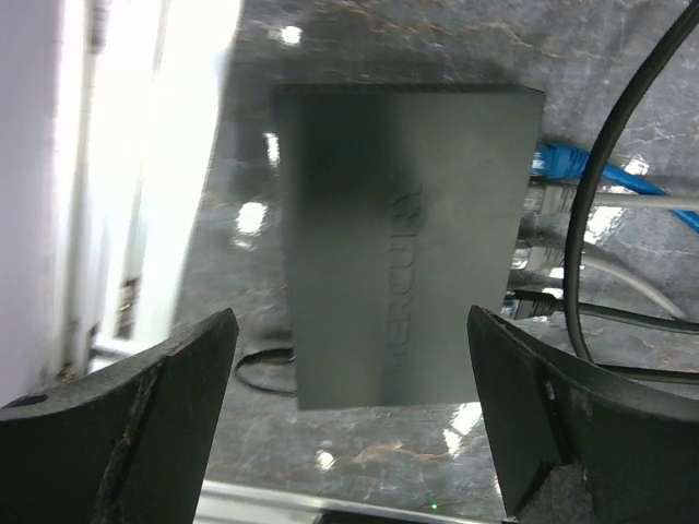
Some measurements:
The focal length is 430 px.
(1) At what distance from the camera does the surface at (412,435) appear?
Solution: It's 0.281 meters away.
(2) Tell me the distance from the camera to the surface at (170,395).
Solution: That's 0.096 meters.
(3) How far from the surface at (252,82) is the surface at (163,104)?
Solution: Around 0.038 meters, point to point.
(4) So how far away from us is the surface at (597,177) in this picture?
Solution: 0.162 meters, roughly.
